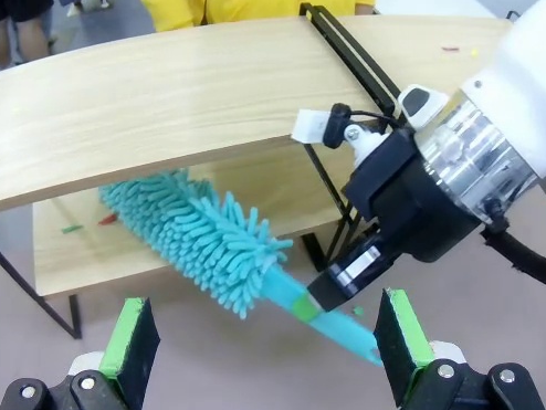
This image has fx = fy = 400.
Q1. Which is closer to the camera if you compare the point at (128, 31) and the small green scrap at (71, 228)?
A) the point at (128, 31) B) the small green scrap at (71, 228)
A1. B

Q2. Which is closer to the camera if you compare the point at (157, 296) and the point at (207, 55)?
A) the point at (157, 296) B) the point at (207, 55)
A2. B

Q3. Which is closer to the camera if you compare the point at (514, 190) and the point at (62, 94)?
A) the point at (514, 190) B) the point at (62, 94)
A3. A

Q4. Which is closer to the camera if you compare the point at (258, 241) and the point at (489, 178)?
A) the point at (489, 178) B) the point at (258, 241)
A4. A

